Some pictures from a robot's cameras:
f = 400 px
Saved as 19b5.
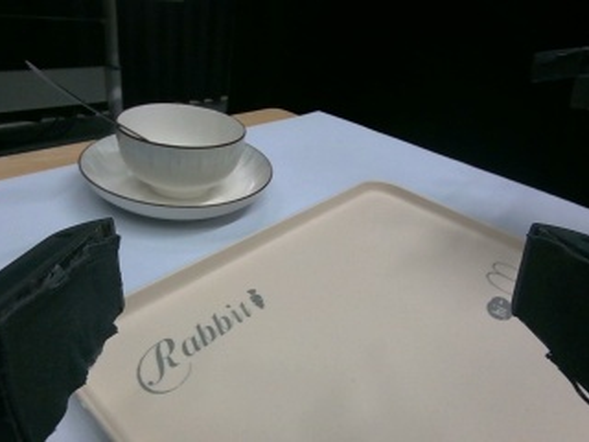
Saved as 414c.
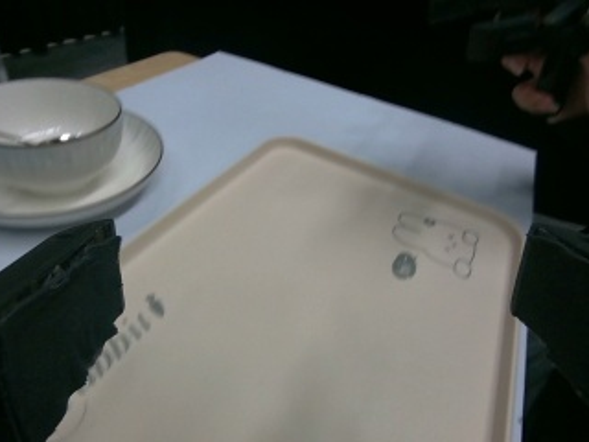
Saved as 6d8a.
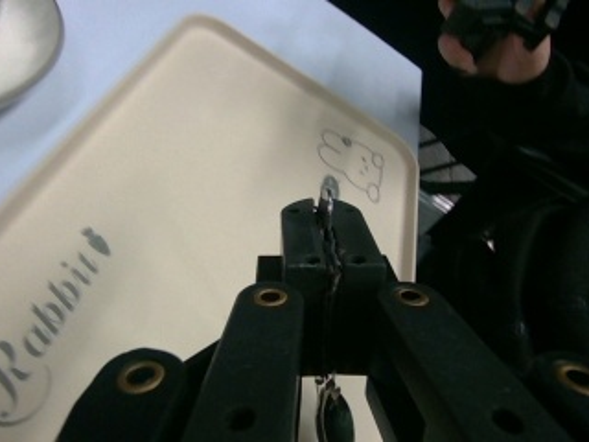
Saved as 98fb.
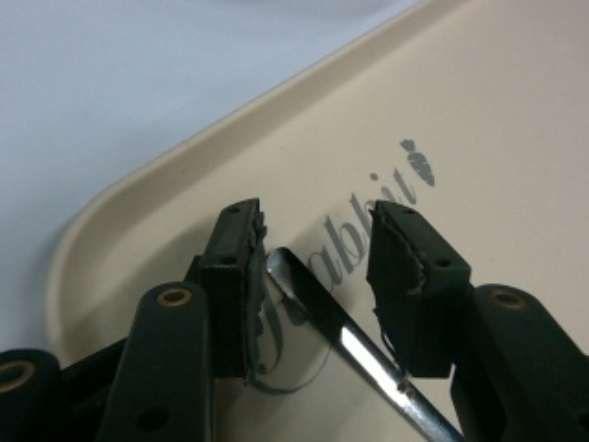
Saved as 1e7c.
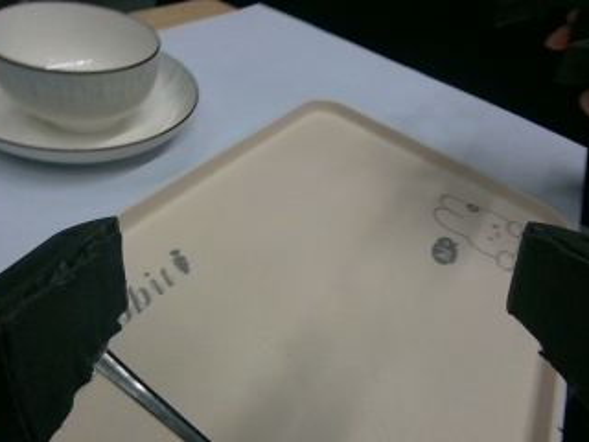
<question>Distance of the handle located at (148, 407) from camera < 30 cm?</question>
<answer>yes</answer>
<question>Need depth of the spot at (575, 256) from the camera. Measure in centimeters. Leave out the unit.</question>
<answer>7.4</answer>
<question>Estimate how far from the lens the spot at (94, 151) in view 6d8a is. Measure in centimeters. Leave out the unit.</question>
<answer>24.9</answer>
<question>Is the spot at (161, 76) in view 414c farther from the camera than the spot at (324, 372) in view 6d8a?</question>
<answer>yes</answer>
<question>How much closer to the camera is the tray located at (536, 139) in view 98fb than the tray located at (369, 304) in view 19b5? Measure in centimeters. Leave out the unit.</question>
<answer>12.0</answer>
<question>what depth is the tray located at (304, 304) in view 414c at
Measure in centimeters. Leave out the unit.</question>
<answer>28.0</answer>
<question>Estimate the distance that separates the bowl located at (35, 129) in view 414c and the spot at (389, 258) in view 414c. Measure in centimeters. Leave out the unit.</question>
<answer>31.7</answer>
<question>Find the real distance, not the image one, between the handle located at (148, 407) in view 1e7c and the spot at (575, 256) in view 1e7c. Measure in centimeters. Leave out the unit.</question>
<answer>17.7</answer>
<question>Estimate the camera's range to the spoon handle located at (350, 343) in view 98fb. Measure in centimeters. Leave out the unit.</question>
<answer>10.7</answer>
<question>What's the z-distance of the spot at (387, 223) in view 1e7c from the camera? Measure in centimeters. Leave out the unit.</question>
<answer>31.1</answer>
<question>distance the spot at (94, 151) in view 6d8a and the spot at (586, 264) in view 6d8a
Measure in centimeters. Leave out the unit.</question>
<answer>38.8</answer>
